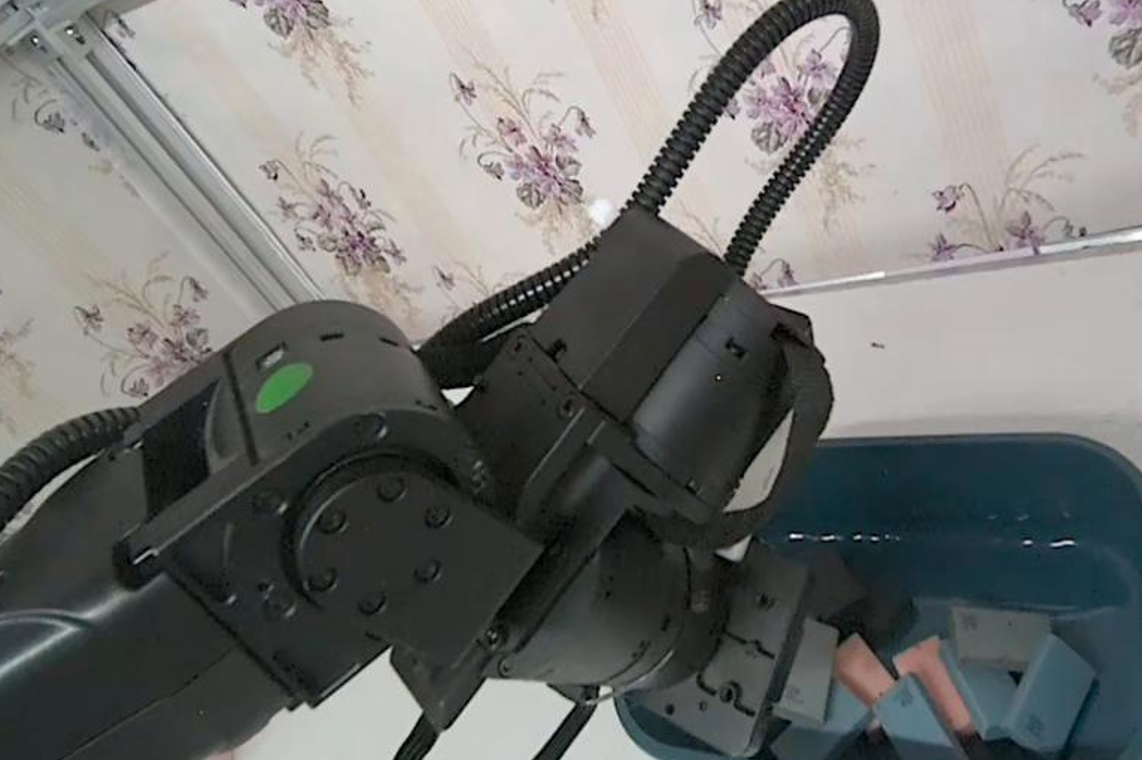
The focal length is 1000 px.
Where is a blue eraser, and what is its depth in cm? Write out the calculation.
Pixel: (1053, 692)
Edge pixels: (1025, 747), (1073, 651)
Apparent size = √((1073 - 1025)² + (747 - 651)²) = 107 px
Physical size ≈ 4.4 cm
Depth = focal length × physical size / apparent size = 1000 × 4.4 / 107 = 41.1 cm
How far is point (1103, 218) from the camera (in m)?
0.659
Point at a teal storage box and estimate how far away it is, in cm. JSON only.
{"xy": [963, 519], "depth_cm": 50.9}
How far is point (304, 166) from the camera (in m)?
0.859
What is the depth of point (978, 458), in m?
0.482
